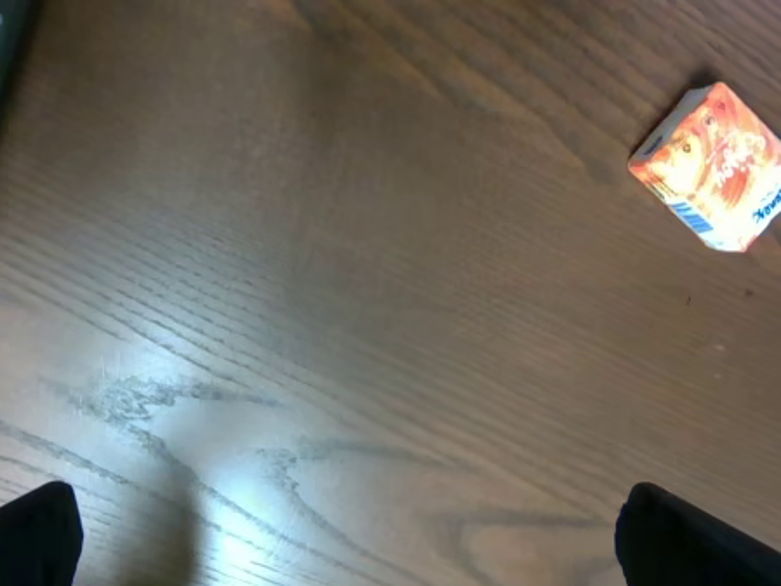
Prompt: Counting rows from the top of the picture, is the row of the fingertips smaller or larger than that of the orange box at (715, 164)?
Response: larger

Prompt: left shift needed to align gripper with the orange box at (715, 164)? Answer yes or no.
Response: no

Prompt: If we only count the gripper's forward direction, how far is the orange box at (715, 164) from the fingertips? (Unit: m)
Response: 0.213 m

